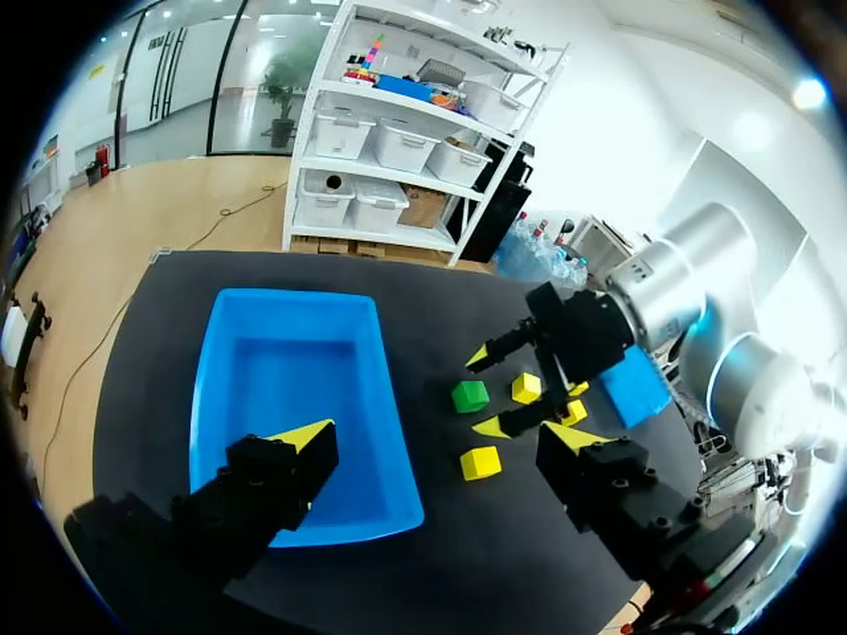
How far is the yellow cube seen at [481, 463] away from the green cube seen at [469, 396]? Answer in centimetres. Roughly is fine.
8

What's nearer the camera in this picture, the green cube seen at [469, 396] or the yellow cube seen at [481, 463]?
yellow cube

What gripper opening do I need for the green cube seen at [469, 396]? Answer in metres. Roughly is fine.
0.04

